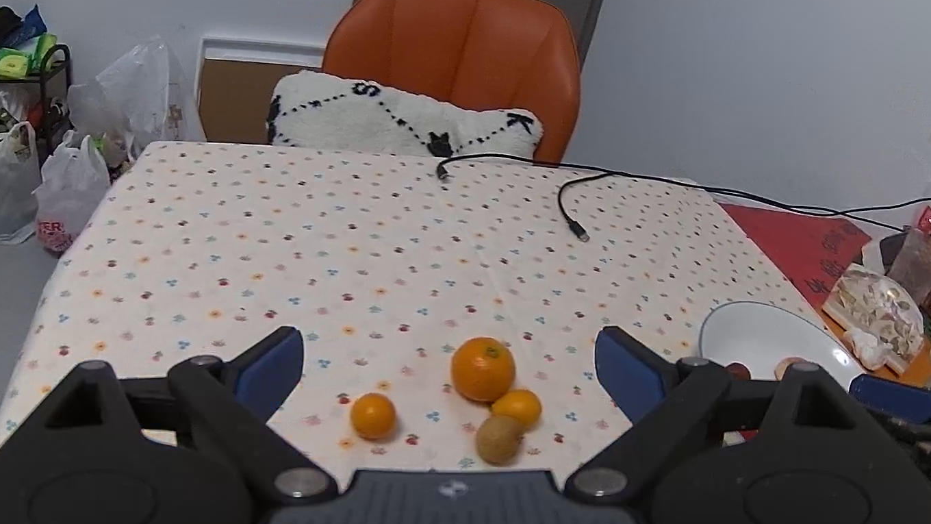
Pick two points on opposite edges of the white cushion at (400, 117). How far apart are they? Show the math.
True size ≈ 48.1 cm
Opposite edges: (270, 106), (543, 130)
Size in pixels = sqrt((543 - 270)^2 + (130 - 106)^2) = 274 px
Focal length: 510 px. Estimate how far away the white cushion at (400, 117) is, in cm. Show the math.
Depth = focal length * true size / size in pixels = 510 * 48.1 / 274 = 89.5 cm
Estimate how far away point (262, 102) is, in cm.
155.6
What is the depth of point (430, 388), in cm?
29.6
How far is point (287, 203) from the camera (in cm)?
42.6
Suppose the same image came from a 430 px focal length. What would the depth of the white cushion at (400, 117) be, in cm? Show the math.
Depth = focal length * true size / size in pixels = 430 * 48.1 / 274 = 75.5 cm
